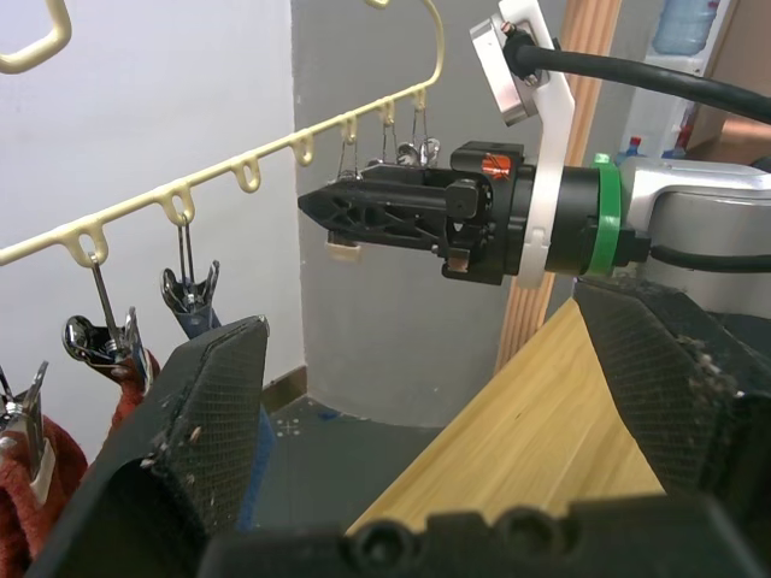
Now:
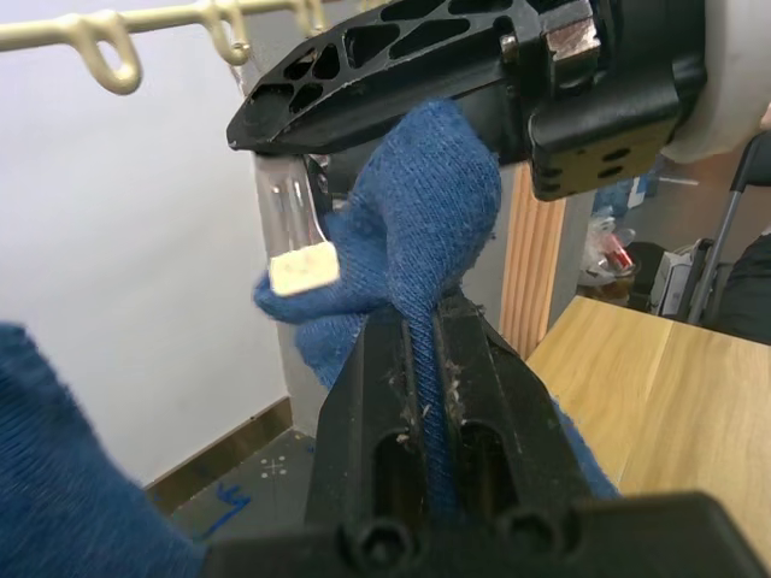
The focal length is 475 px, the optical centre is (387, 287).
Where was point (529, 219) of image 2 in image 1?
hidden
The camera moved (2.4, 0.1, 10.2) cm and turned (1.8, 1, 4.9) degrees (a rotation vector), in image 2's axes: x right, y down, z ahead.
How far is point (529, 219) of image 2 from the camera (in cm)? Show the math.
Same point in image 1: hidden, so can't triangulate
Depth ≈ 39.9 cm
